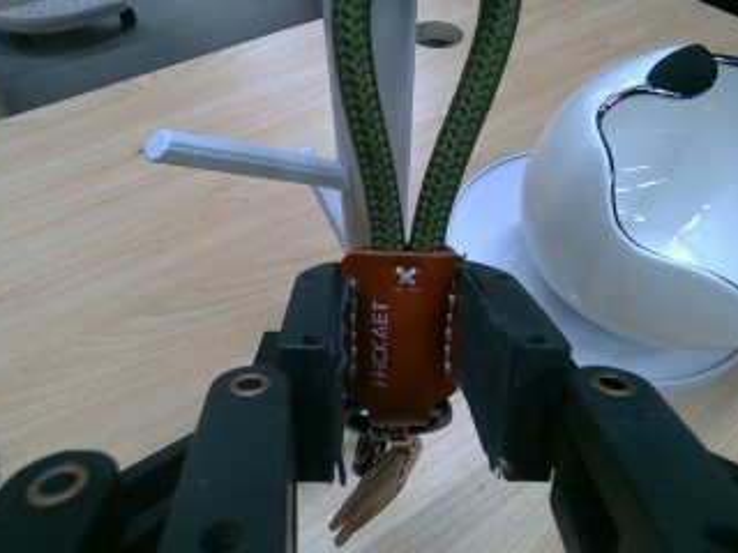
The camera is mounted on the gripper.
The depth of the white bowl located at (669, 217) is 265 millimetres.
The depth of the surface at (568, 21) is 463 millimetres.
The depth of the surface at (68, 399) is 234 millimetres.
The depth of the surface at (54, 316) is 263 millimetres.
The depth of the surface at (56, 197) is 319 millimetres.
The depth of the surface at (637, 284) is 191 millimetres.
